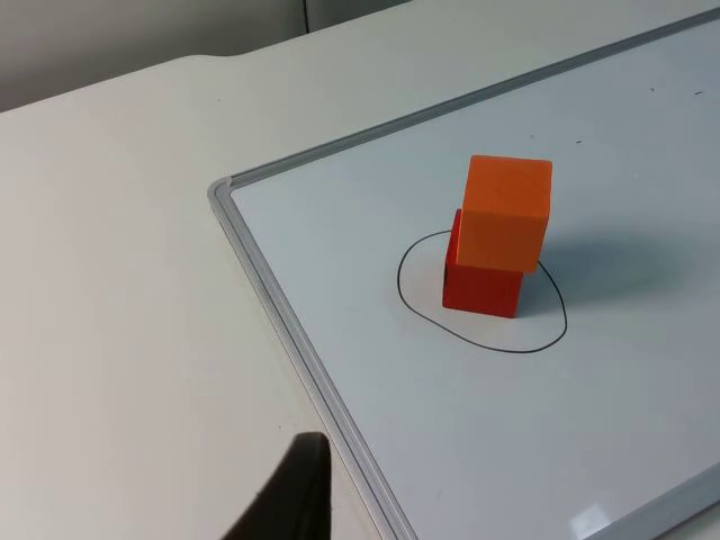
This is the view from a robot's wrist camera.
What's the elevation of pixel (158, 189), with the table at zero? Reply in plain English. Measured up from the table, pixel (158, 189) is at 0.0 cm.
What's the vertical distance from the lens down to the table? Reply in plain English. The lens's height over the table is 37.8 cm.
